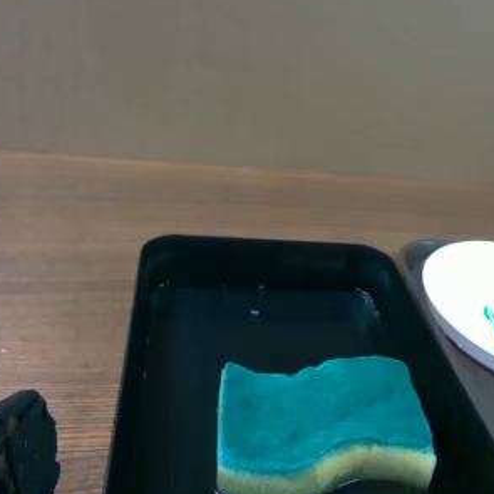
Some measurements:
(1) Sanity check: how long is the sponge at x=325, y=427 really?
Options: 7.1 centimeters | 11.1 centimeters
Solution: 11.1 centimeters
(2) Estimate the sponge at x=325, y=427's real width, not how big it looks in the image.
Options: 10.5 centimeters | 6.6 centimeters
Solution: 6.6 centimeters
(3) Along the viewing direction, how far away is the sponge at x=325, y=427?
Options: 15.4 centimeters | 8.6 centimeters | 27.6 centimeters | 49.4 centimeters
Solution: 27.6 centimeters
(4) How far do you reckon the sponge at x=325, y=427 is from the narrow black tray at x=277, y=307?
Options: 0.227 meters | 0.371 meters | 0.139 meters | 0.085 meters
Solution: 0.139 meters
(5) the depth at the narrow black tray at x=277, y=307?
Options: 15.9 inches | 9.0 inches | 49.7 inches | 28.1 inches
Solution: 15.9 inches
